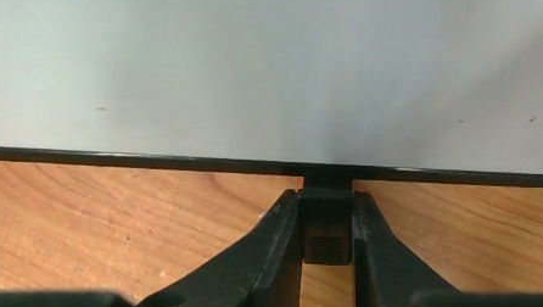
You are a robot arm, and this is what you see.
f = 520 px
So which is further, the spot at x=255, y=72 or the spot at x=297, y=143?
The spot at x=297, y=143.
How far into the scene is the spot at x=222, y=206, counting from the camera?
6.4 inches.
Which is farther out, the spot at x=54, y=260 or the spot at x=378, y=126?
The spot at x=54, y=260.
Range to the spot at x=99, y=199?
6.6 inches.
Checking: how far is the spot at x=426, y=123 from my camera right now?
4.7 inches.
